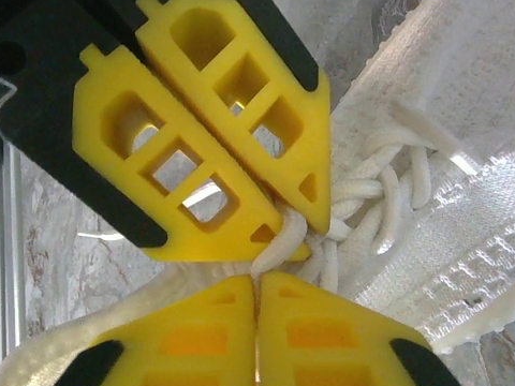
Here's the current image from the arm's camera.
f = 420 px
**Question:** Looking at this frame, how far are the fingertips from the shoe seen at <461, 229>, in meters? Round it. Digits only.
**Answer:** 0.07

